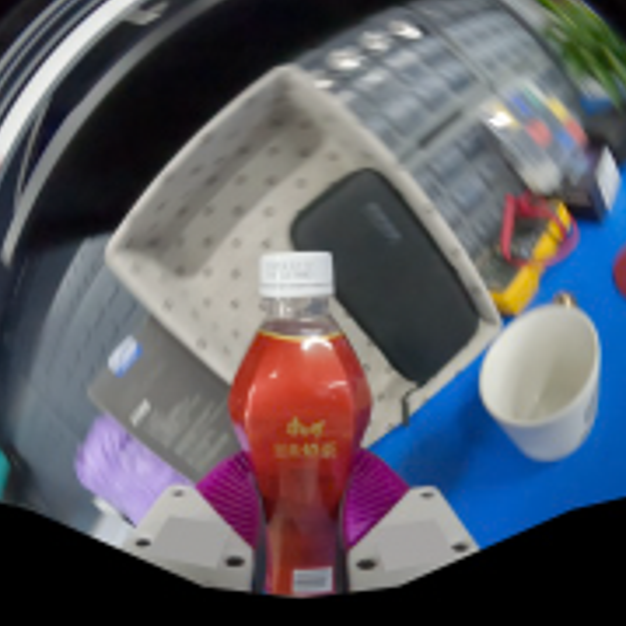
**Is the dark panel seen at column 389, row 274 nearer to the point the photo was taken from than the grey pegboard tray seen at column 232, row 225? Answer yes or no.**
yes

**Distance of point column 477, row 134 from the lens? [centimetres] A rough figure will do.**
32

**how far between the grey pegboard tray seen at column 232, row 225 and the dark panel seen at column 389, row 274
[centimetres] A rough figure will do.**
17

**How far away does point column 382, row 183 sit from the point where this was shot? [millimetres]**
248

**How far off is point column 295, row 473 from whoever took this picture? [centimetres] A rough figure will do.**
10

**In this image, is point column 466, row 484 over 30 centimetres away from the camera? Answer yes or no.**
no

